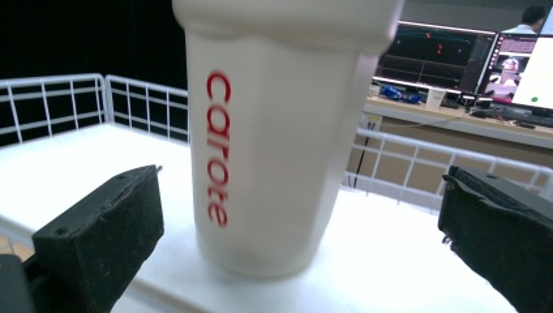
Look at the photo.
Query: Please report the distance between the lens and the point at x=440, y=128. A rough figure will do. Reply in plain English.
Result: The camera is separated from the point at x=440, y=128 by 134 cm.
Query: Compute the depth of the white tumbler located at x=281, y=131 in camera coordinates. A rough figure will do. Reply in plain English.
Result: The distance from the camera to the white tumbler located at x=281, y=131 is 10 cm.
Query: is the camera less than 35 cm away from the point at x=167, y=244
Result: Yes
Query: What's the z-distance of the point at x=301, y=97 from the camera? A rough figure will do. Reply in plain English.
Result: From where the picture was taken, the point at x=301, y=97 is about 10 cm away.
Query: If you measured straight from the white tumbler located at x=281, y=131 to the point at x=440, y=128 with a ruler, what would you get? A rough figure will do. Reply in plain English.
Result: The vector from the white tumbler located at x=281, y=131 to the point at x=440, y=128 has a length of 147 cm.
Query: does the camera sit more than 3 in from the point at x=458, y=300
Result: Yes
